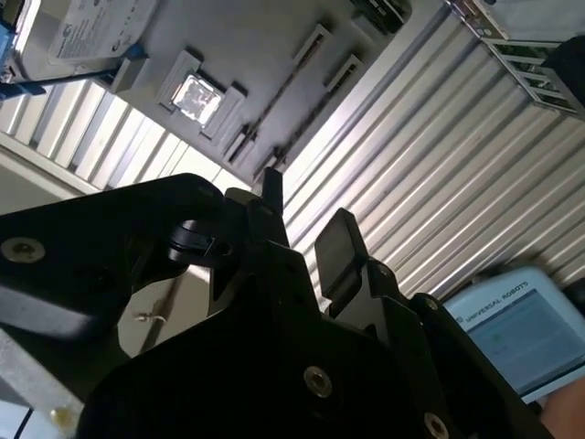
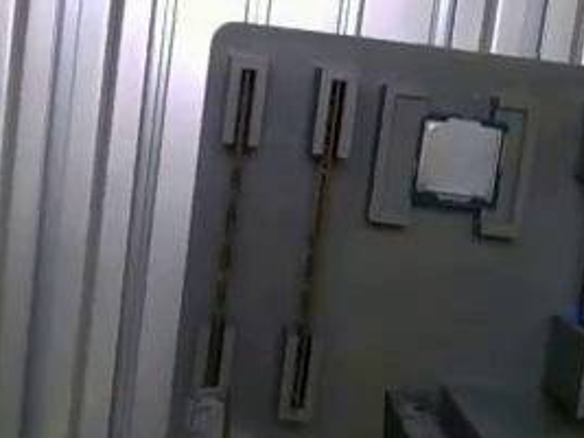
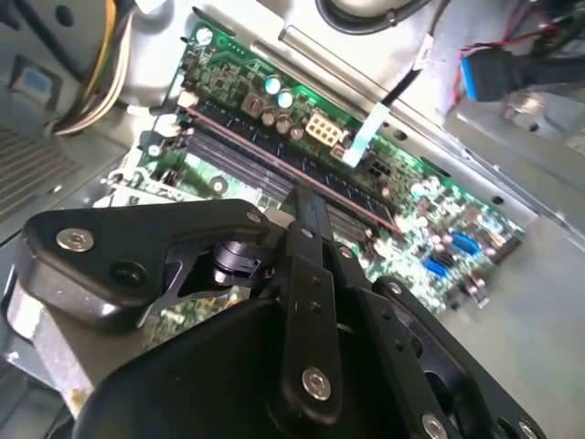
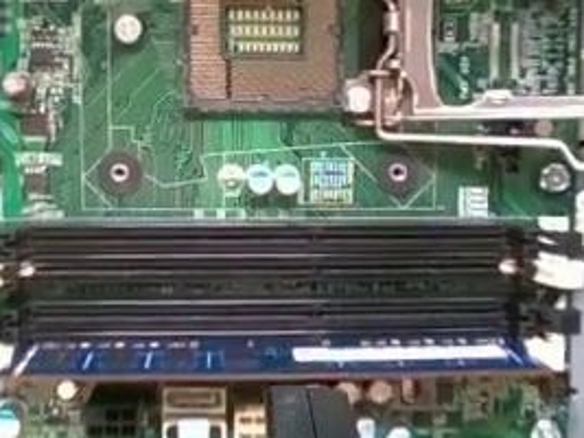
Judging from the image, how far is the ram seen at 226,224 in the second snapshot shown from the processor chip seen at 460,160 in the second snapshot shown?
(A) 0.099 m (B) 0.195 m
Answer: A
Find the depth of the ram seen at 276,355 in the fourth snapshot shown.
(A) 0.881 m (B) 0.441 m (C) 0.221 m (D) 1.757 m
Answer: C
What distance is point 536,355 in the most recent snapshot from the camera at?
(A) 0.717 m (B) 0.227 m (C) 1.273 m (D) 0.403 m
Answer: B
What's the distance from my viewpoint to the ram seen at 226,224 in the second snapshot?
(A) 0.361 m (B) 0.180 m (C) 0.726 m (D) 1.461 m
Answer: A
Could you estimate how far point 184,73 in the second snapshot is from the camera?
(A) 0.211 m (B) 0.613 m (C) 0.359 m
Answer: C
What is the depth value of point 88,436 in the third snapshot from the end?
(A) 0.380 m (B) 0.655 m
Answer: A
